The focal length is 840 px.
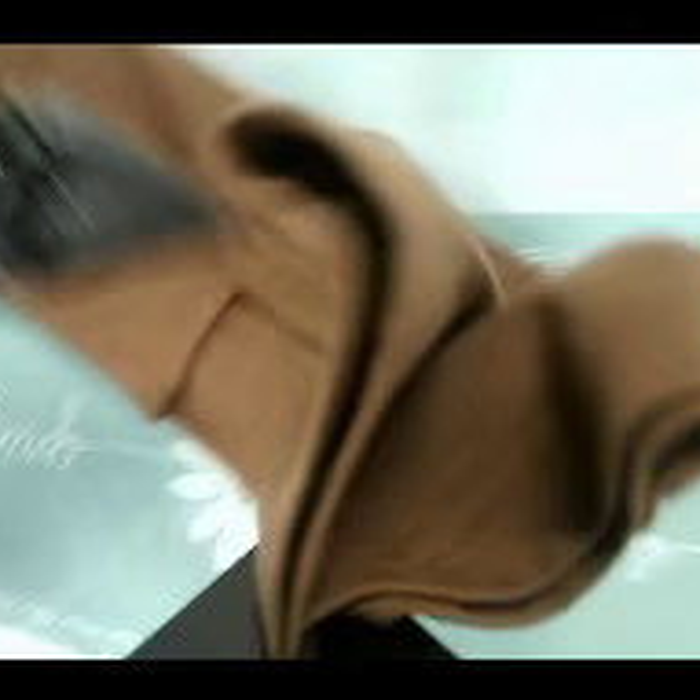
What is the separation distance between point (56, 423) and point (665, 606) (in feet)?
1.11

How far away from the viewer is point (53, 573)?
491 millimetres

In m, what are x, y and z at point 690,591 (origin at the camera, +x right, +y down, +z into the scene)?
(0.138, 0.099, 0.350)

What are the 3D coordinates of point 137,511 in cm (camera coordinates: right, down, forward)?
(-12.0, 9.1, 46.4)

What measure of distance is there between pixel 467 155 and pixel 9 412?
1.026ft

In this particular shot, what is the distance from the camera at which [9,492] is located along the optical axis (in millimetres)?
505

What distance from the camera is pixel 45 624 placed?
1.610ft

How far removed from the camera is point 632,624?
1.177 ft

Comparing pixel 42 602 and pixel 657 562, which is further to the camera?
pixel 42 602

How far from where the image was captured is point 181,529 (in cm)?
45.1

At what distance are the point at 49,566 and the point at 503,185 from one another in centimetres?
34.0

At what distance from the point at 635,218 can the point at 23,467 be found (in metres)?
0.37

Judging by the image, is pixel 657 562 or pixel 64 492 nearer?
pixel 657 562

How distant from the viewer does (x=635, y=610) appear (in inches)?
14.09

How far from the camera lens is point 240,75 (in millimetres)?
437

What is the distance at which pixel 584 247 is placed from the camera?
36.9 centimetres

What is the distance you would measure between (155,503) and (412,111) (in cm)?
24.6

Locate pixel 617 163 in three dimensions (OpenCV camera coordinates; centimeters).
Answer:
(11.0, -7.7, 36.5)

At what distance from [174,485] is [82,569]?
0.287 feet

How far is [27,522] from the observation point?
499 millimetres
